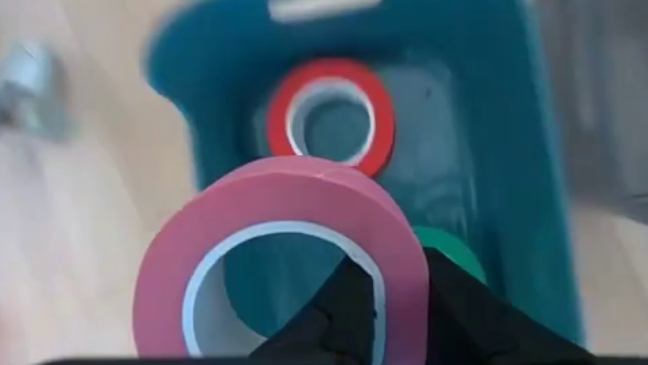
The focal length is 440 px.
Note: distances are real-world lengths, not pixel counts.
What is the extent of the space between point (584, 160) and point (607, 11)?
0.254ft

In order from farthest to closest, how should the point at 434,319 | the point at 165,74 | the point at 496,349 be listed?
the point at 165,74
the point at 434,319
the point at 496,349

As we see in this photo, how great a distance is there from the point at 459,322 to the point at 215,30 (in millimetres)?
154

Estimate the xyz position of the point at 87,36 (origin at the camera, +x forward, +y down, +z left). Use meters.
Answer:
(0.264, -0.084, 0.135)

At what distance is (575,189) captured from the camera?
0.715 ft

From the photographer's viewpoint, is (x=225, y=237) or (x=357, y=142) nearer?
(x=225, y=237)

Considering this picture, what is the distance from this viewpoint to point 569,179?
21.9cm

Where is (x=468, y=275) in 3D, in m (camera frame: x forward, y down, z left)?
(0.086, 0.019, -0.029)

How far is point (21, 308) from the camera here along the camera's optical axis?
0.870 ft

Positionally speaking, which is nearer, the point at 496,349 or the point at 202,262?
the point at 496,349

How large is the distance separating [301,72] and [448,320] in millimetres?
163

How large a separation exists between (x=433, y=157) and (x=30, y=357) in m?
0.26

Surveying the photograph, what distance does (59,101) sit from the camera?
10.19 inches

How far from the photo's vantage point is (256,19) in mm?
183

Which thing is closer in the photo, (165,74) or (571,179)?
(165,74)

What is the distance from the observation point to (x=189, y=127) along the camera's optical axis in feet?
0.64

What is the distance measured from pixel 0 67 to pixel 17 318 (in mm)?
147

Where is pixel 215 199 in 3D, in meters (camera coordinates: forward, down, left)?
(0.092, 0.004, 0.022)

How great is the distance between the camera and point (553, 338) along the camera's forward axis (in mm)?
61

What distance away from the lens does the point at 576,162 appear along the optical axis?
8.60 inches

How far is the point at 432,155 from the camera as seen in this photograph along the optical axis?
227 millimetres

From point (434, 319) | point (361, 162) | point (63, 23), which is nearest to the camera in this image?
point (434, 319)
